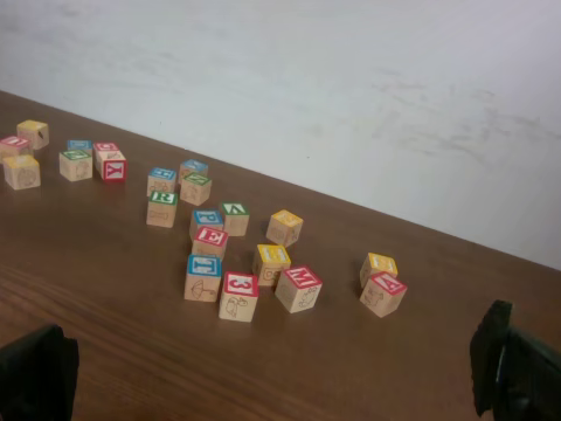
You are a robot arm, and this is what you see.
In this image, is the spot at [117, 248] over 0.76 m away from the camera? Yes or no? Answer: No
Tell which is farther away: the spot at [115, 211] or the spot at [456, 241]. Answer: The spot at [456, 241]
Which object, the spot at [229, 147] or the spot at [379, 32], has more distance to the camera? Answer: The spot at [229, 147]
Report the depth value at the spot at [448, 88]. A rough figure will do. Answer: About 0.54 m
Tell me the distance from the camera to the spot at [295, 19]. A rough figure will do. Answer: About 0.54 m
